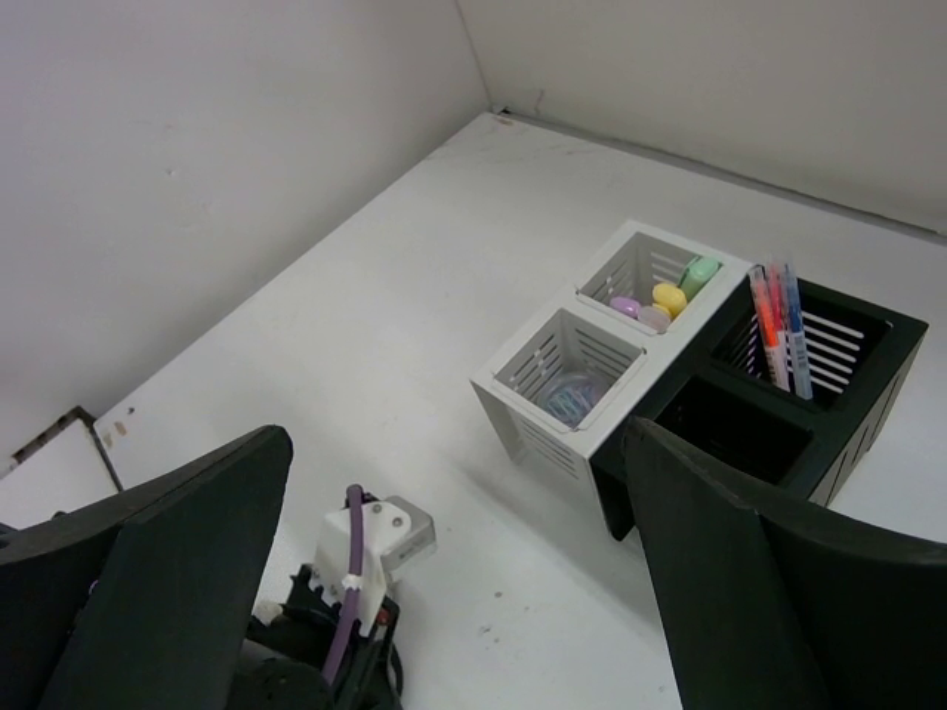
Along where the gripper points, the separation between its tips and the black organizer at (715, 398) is 134 mm.
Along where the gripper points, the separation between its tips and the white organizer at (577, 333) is 214 mm.
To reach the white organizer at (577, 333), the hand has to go right.
